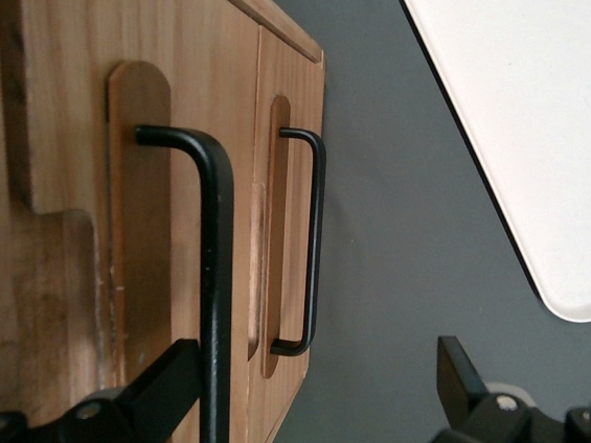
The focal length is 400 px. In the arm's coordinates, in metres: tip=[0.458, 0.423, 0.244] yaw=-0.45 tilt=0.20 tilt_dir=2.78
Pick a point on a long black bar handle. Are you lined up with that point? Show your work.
Long black bar handle: at (282, 347)
Where the gripper would land: (383, 220)
Gap right in the image: about -0.063 m
Gap up in the image: about -0.076 m
Image right, in the arm's axes = (cos(yaw), sin(yaw)) = (cos(-0.45), sin(-0.45)) = (0.900, -0.435)
Image up, in the arm's axes = (-sin(yaw), cos(yaw)) = (0.435, 0.900)
Move = gap right * image right + gap up * image up = -0.063 * (0.900, -0.435) + (-0.076) * (0.435, 0.900) = (-0.090, -0.041) m
Goal = tip + move = (0.458, 0.423) + (-0.090, -0.041) = (0.368, 0.382) m
Length of the move = sqrt((-0.090)^2 + (-0.041)^2) = 0.099 m
Lined up (within 0.02 m)? 0.099 >= 0.02, so no
